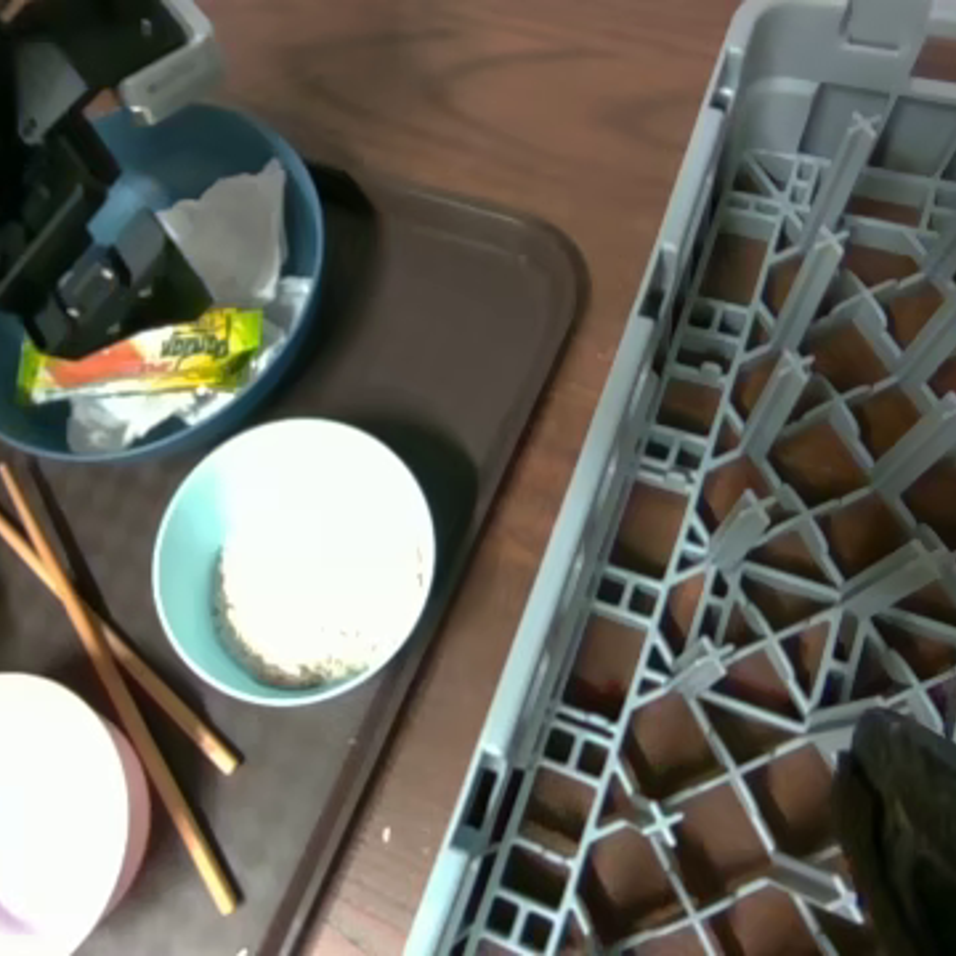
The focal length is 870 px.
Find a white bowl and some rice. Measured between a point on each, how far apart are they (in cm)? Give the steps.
White bowl: at (304, 476), depth ≈ 39.0 cm
Rice: at (319, 588), depth ≈ 38.5 cm
Difference across the image ≈ 5.0 cm
Depth difference = 39.0 − 38.5 = 0.5 cm
Total distance = √(difference across the image² + depth difference²) = √(5.0² + 0.5²) = 5.0 cm
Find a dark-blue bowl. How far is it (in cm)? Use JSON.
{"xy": [208, 144], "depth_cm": 45.5}
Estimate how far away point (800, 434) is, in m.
0.373
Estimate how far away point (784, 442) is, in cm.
37.4
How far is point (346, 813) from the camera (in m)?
0.360
